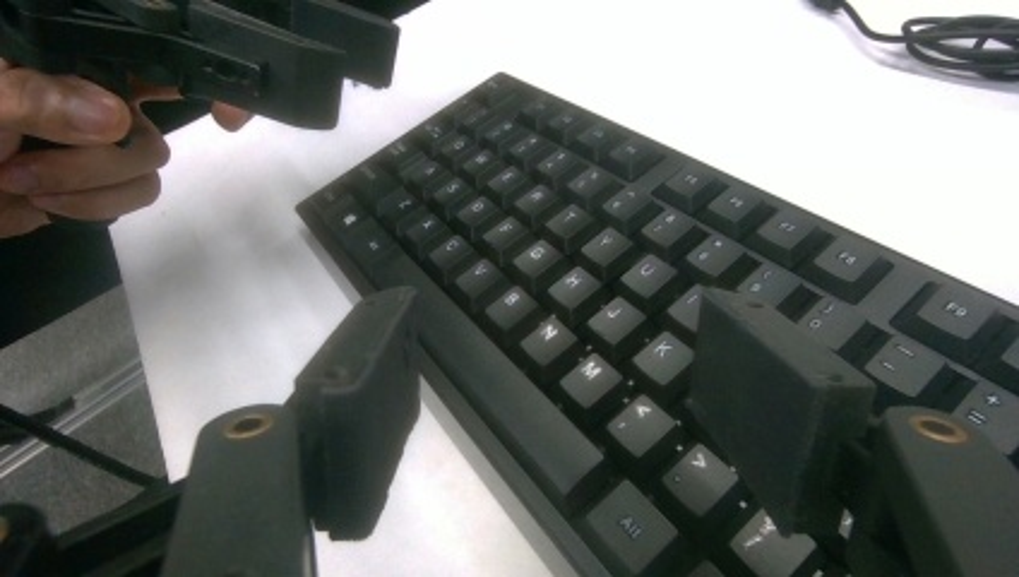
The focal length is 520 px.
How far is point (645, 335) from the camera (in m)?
0.155
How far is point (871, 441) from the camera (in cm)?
6.7
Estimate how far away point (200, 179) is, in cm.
31.0
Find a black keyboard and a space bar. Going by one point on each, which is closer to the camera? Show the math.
Black keyboard: pixel (561, 232), depth ≈ 18.6 cm
Space bar: pixel (561, 457), depth ≈ 13.6 cm
Depths: 13.6 < 18.6
Closer: space bar
